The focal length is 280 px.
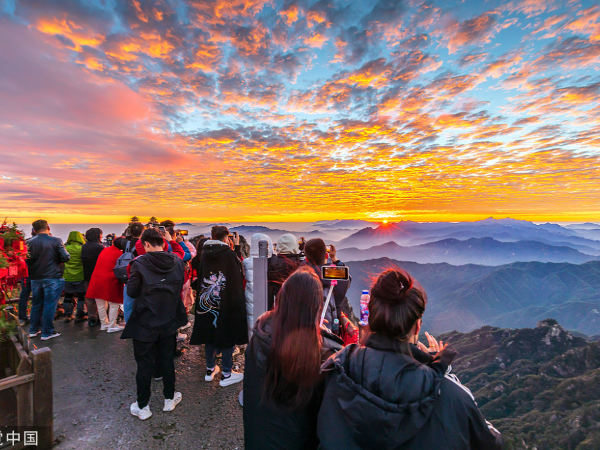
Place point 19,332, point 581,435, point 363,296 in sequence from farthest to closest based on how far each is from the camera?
point 581,435, point 19,332, point 363,296

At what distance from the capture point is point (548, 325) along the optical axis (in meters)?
46.7

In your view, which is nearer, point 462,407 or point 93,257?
point 462,407

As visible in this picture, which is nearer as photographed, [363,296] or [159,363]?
[363,296]

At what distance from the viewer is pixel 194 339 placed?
406 centimetres

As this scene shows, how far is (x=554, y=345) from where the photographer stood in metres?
44.2

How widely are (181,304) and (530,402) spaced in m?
42.3

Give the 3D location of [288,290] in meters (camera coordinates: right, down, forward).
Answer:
(-0.08, 0.44, 1.85)

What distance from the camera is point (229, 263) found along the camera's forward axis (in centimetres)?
409

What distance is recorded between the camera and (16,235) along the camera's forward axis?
3.85 m

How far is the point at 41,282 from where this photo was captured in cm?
533

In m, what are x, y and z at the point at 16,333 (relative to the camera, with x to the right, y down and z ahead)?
(-3.85, 1.48, 3.64)

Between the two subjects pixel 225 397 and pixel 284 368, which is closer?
pixel 284 368

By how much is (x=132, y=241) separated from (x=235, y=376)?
3092 mm

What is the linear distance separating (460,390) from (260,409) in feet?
4.15

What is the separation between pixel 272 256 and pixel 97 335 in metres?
4.69

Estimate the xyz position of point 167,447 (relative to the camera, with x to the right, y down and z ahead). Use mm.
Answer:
(-1471, 2462, 3027)

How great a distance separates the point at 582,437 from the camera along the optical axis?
2102cm

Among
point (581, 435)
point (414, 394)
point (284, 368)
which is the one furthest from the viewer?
point (581, 435)

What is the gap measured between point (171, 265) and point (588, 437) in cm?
3084

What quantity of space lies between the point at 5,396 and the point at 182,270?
2231 mm

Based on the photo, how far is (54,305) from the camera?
5.48 metres

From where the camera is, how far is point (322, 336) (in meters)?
1.95
